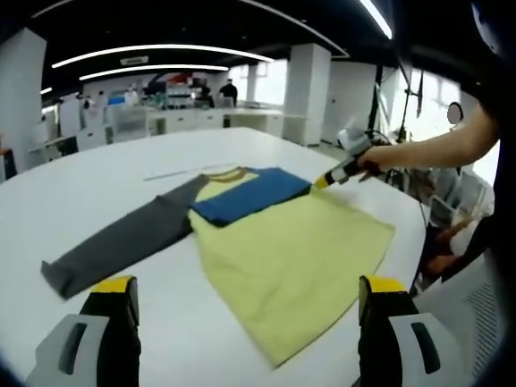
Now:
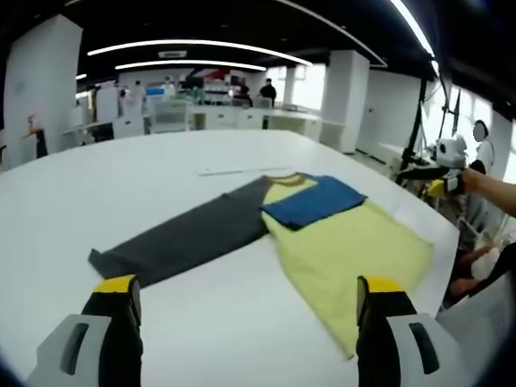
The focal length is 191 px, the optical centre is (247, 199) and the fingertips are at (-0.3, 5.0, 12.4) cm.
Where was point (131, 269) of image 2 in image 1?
[71, 276]
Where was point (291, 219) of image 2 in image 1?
[219, 215]
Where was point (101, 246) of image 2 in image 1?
[50, 257]
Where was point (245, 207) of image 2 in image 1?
[175, 207]
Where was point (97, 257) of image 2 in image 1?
[46, 268]
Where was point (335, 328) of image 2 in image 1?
[257, 332]
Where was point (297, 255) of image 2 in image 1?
[220, 253]
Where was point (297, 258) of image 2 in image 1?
[219, 257]
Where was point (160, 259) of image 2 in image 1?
[94, 265]
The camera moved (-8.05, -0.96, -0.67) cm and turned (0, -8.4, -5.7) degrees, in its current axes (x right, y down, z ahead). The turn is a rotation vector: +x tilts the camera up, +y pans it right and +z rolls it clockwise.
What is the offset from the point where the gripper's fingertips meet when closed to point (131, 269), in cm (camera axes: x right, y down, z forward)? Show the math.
Match in image 1: (71, 276)
Lens distortion: too large to triangulate
Depth ≈ 20.9 cm
Right of the camera ≈ -15.6 cm
Down from the camera ≈ 9.5 cm
From the fingertips = (right, down, depth) - fingertips = (-15.6, 9.5, 20.9) - (-0.3, 5.0, 12.4) = (-15.3, 4.5, 8.5) cm
Between the fingers? no
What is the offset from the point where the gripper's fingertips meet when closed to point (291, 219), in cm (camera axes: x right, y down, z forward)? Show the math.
Match in image 1: (219, 215)
Lens distortion: small
Without the rotation = (219, 215) rotated by (0, 8.4, 5.7) degrees = (246, 213)
Disparity in x = 246 - 291 = -45 px
Pixels from centre = 246 - 247 = -1 px
Depth = (focal length · move right - pixels from centre · move ahead) / disparity = (191 · (-8.05) - (-1) · (-0.67)) / (-45) = (-1537.55 - 0.67) / (-45) = -1538.22 / (-45) = 34.2 cm
Right of the camera ≈ 8.1 cm
Down from the camera ≈ 3.7 cm
From the fingertips = (right, down, depth) - fingertips = (8.1, 3.7, 34.2) - (-0.3, 5.0, 12.4) = (8.4, -1.3, 21.8) cm
Between the fingers? no
